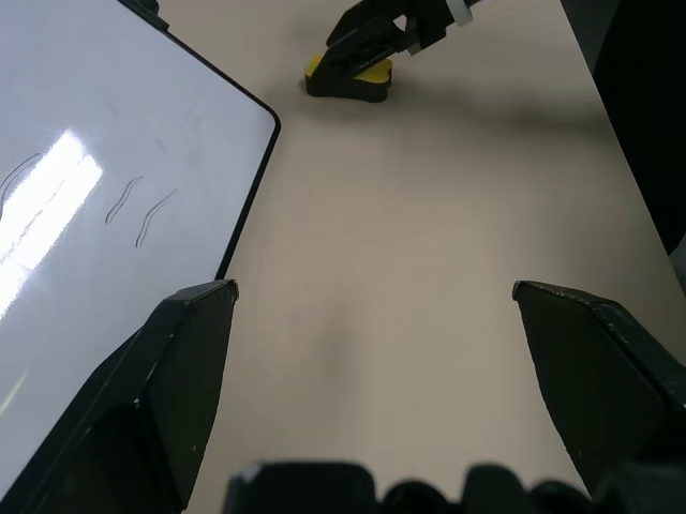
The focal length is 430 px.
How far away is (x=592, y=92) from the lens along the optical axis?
37.8 centimetres

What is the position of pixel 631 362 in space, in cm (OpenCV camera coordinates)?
(4.4, 1.6, 6.3)

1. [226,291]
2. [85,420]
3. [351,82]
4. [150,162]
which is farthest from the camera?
[351,82]

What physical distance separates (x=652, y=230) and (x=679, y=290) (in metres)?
0.050

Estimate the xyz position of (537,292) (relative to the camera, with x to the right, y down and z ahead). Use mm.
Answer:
(43, 8, 93)

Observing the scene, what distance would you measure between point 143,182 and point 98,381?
15.9cm

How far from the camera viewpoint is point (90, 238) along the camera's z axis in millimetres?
172

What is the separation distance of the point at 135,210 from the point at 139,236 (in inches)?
0.49

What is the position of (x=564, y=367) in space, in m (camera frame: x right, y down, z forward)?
(0.043, 0.021, 0.081)

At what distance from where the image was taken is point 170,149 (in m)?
0.218

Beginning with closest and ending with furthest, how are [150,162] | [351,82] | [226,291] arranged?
[226,291], [150,162], [351,82]

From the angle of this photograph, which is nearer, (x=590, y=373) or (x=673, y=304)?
(x=590, y=373)

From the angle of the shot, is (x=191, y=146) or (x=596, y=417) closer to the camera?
(x=596, y=417)

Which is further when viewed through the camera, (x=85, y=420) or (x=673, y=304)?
(x=673, y=304)

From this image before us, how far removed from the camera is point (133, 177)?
195mm

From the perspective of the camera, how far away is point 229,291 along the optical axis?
0.098 m

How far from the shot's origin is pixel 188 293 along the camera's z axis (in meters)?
0.085

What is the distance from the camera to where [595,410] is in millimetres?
71

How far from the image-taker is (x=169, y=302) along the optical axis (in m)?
0.076

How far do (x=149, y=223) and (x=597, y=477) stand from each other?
0.191 meters

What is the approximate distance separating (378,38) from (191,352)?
28.1 cm

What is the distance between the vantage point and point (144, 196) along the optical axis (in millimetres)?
197

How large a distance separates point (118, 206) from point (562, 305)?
0.586 ft
